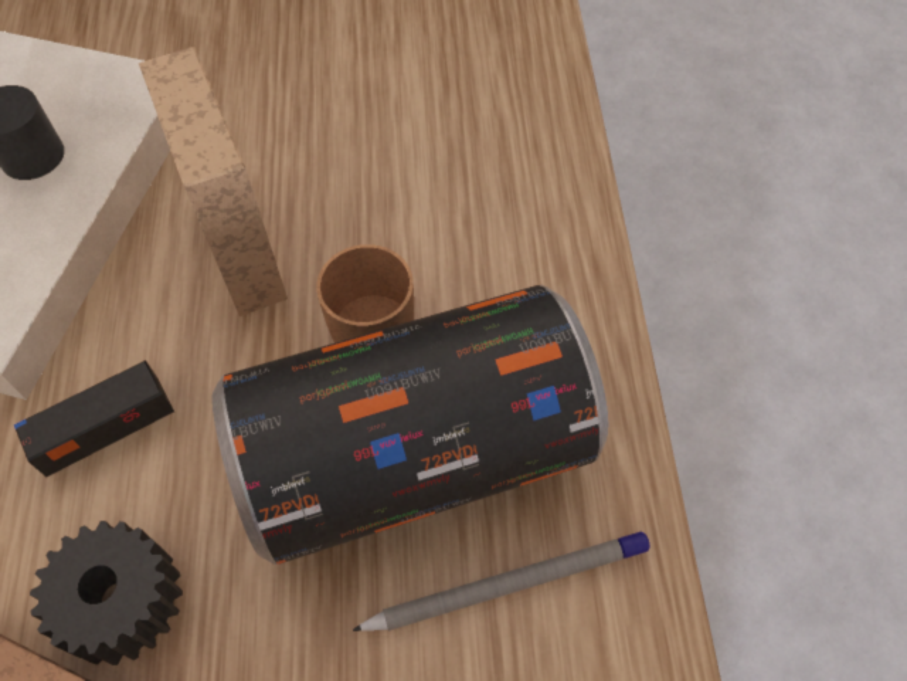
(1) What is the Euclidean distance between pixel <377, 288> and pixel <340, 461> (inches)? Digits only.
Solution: 4.3
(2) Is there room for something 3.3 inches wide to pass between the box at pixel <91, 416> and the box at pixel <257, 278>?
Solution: No.
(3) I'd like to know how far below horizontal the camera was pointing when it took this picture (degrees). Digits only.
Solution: 60
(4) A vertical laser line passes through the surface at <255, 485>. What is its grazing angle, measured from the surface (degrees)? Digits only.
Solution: 57
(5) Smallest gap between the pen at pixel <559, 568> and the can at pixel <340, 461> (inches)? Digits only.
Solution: 1.0
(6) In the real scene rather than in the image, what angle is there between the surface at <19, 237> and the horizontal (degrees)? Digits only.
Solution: 0
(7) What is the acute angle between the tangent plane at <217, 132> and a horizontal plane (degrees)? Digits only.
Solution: 0
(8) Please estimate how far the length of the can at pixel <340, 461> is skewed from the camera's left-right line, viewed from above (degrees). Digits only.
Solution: 18
